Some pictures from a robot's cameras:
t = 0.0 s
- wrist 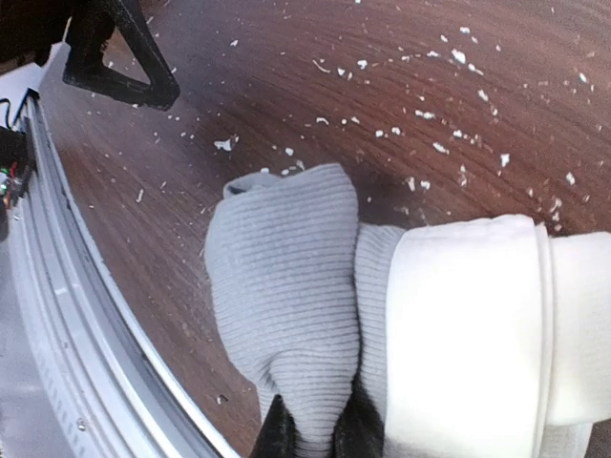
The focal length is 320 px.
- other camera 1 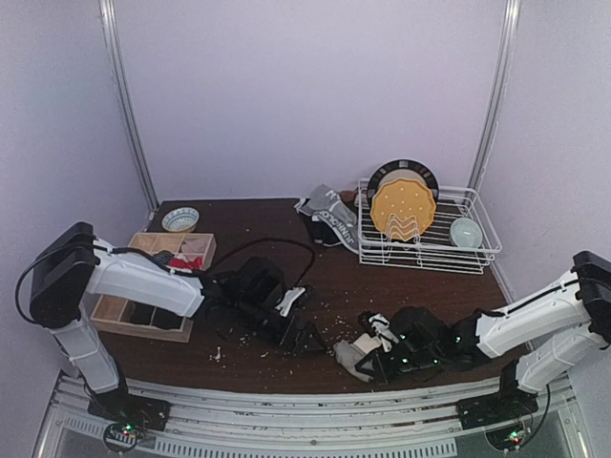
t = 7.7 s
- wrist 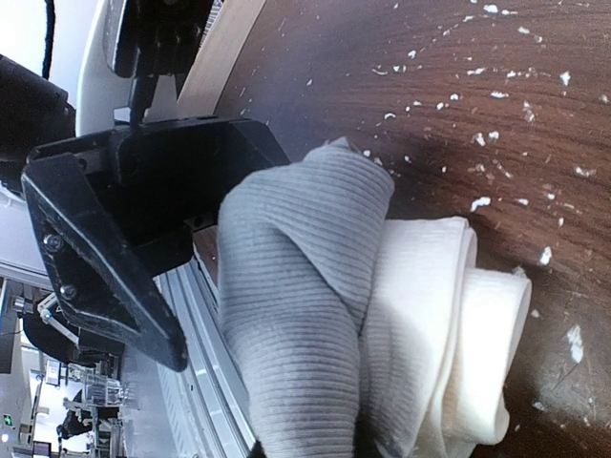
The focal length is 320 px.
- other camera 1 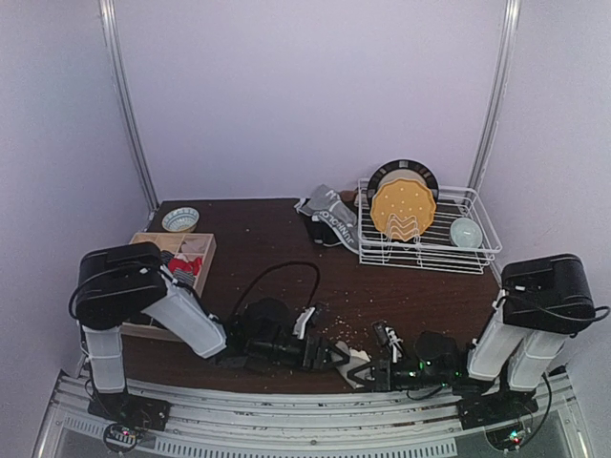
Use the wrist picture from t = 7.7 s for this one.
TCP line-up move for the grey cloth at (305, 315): Left 0 cm, up 4 cm.
